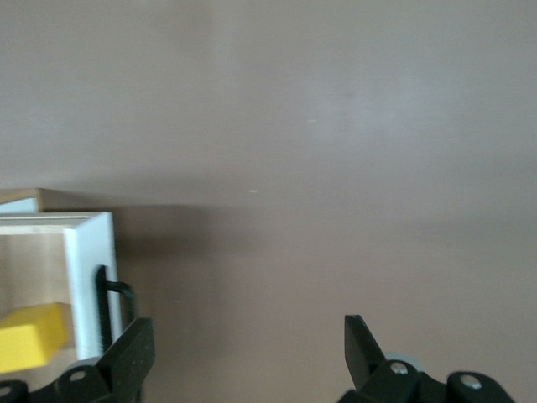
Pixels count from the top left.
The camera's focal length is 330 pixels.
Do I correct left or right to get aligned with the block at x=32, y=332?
left
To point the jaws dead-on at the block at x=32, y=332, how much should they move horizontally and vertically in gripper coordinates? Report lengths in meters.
left: 0.255 and down: 0.107
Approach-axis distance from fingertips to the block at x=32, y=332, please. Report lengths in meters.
0.188
